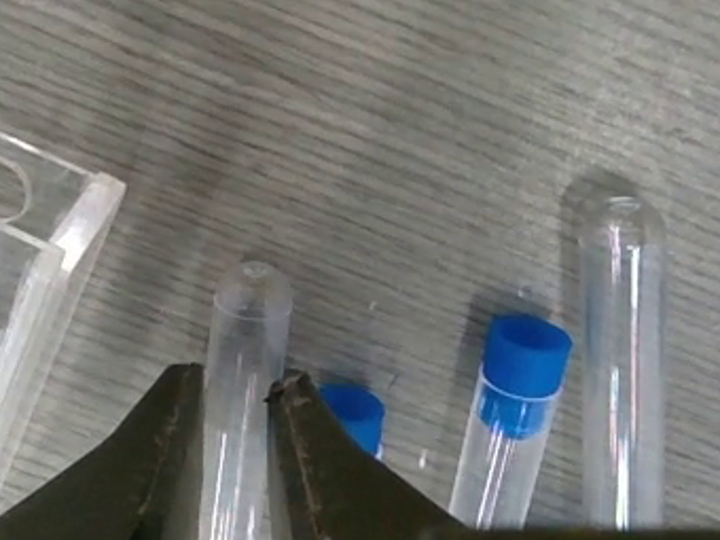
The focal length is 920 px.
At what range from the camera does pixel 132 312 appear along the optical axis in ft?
0.494

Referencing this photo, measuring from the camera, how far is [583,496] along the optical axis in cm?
16.9

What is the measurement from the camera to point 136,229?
0.145m

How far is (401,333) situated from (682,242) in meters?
0.046

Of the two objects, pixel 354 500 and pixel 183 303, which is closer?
pixel 354 500

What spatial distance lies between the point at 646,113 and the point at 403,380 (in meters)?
0.057

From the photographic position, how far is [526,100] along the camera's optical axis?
0.139 m

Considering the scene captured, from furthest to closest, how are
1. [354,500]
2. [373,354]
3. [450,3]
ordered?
[373,354]
[450,3]
[354,500]

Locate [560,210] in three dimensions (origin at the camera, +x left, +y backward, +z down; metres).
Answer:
(-0.030, -0.147, -0.009)

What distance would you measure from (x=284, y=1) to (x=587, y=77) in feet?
0.149

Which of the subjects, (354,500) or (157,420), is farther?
(157,420)

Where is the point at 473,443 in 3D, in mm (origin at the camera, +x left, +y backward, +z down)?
(-19, -159, 30)

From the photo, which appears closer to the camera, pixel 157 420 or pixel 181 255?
pixel 157 420

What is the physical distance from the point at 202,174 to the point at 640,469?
0.298 ft

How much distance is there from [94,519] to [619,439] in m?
0.106

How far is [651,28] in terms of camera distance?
0.445ft

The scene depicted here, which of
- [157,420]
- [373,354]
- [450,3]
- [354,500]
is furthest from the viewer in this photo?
[373,354]

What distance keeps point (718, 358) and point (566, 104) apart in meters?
0.052

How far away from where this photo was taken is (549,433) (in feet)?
0.520

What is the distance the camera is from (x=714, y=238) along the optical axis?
149 mm

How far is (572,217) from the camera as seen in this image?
0.483 ft

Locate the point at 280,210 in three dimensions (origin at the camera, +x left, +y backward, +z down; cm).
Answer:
(1.3, -14.4, -0.9)

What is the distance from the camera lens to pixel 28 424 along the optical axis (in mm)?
159
